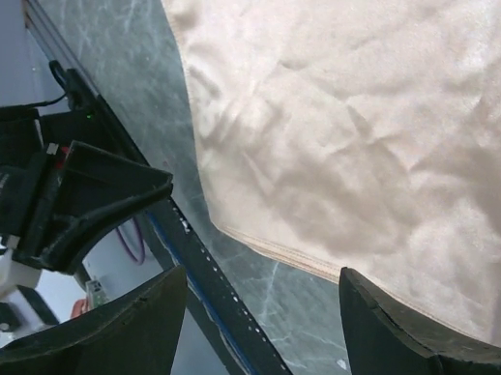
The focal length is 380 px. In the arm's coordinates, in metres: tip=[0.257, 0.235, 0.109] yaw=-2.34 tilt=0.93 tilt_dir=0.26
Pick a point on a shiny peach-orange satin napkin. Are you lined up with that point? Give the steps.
Shiny peach-orange satin napkin: pixel (367, 130)
Spot straight below the gripper: (394, 215)
Offset right in the image ≈ -0.023 m
Offset up in the image ≈ 0.041 m
Image right, in the arm's axes = (cos(yaw), sin(yaw)) = (cos(-2.34), sin(-2.34)) = (-0.696, -0.718)
Image up, in the arm's axes = (-sin(yaw), cos(yaw)) = (0.718, -0.696)
Move = offset right × image right + offset up × image up = -0.023 × (-0.696, -0.718) + 0.041 × (0.718, -0.696) = (0.045, -0.012) m
New position = tip + move = (0.257, 0.235) + (0.045, -0.012) = (0.302, 0.223) m
Length of the move = √(0.045² + (-0.012)²) = 0.047 m
Lined up (within 0.02 m)? 0.047 ≥ 0.02, so no
